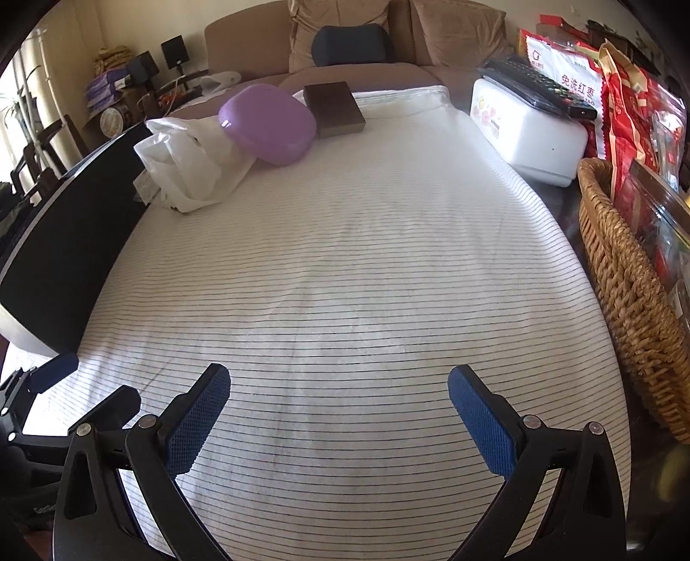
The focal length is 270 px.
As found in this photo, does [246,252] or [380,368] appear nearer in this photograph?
[380,368]

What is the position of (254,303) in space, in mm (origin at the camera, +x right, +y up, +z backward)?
(-59, -13, -181)

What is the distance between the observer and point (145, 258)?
9.12 inches

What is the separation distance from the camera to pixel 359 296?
6.87 inches

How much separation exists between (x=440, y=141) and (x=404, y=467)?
36.6 centimetres

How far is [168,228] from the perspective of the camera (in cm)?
25.7

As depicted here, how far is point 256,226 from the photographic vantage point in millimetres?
233

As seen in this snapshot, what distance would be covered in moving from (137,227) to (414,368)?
0.366 m

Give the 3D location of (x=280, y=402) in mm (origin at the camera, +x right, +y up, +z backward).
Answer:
(-33, -66, -137)

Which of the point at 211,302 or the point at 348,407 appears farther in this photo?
the point at 211,302

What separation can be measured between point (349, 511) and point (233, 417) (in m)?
0.084

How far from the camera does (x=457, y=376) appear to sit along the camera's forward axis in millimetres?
99

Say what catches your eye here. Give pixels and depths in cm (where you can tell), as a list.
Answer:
- plastic bag (194, 164): 22.6 cm
- white container (531, 134): 19.2 cm
- book (334, 108): 32.5 cm
- wicker basket (625, 281)
- remote (539, 89)
- oval case (268, 123): 26.4 cm

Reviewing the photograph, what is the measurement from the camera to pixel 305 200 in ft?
0.811

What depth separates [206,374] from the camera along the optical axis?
0.095 metres

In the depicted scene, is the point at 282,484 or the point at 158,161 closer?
the point at 282,484

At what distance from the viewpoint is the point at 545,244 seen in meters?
0.178
